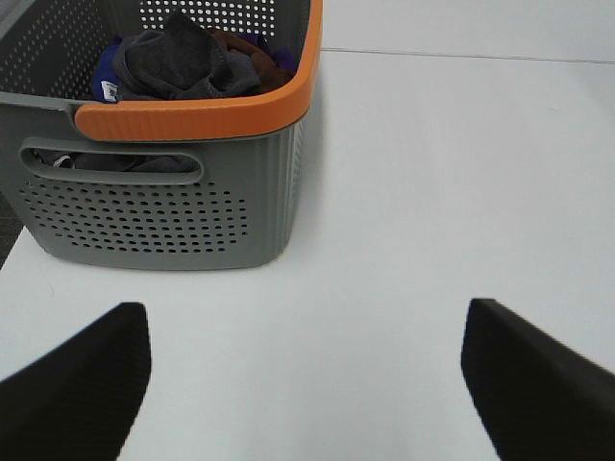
- Is the dark charcoal towel at (178, 62) positioned to the left or right of the gripper in this frame? Reply in plain English.
- Measured against the claw, the dark charcoal towel at (178, 62) lies left.
- 4 inches forward along the gripper axis — would that still leave it short of the grey perforated basket at (164, 206)?
- yes
- So is the grey perforated basket at (164, 206) left of the fingers, or right of them? Reply in plain English.
- The grey perforated basket at (164, 206) is positioned to the gripper's left.
- Looking at this wrist-camera photo, should the end effector go up or down to be pointed right at the dark charcoal towel at (178, 62)? Reply in plain English.
- To be aimed dead at the dark charcoal towel at (178, 62), I should move in my camera view up.
- In the direction the gripper is pointing, how far off is the dark charcoal towel at (178, 62)? Reply in plain English.
- The approach depth from the fingertips to the dark charcoal towel at (178, 62) is about 15.2 inches.
